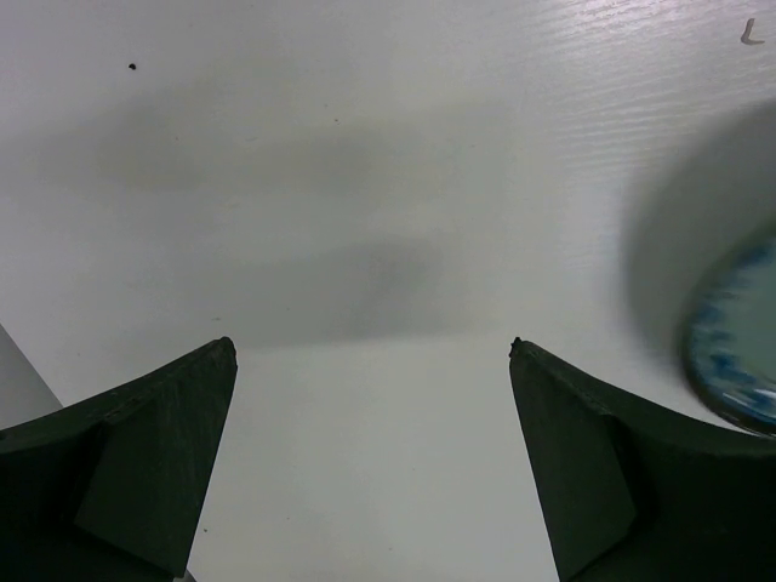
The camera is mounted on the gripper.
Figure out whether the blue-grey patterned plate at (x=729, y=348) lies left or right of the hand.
right
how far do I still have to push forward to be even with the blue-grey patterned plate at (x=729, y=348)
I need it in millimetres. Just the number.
33
